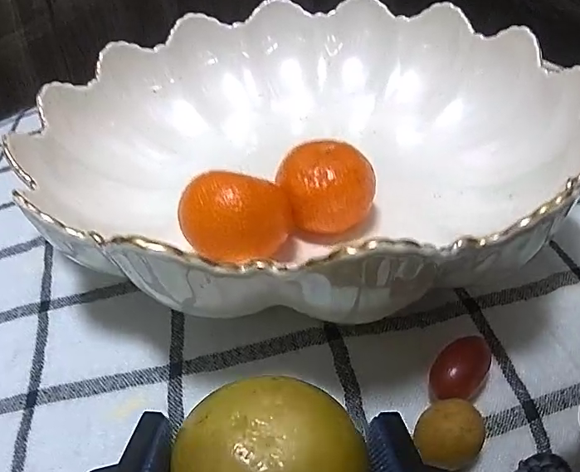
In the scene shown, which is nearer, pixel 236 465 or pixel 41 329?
pixel 236 465

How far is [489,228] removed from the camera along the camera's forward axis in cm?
21.7

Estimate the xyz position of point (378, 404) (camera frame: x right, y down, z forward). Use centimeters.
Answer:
(3.1, 5.7, 16.7)

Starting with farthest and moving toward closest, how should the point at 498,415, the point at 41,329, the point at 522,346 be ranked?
the point at 41,329 → the point at 522,346 → the point at 498,415

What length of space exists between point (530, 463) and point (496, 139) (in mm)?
190

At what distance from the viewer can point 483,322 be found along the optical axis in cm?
19.2

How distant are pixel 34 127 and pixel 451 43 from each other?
32.7 cm

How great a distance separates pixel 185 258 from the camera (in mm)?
133

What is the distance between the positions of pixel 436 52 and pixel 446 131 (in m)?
0.060

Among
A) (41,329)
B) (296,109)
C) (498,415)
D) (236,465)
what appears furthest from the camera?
(296,109)

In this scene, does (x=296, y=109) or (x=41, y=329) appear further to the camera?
(x=296, y=109)

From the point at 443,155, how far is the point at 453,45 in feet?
0.276

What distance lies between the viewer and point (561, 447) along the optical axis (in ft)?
0.470

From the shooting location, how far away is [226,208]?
0.194m

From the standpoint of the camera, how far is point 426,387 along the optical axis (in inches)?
6.73

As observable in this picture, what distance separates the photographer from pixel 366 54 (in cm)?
33.7

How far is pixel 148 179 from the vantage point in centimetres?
27.9

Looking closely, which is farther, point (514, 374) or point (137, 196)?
point (137, 196)

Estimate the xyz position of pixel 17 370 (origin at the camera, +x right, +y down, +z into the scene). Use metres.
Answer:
(-0.115, 0.054, 0.187)

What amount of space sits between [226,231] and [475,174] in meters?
0.142

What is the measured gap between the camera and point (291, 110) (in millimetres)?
333

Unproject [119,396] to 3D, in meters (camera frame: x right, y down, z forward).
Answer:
(-0.064, 0.059, 0.177)

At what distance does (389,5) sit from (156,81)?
0.480m
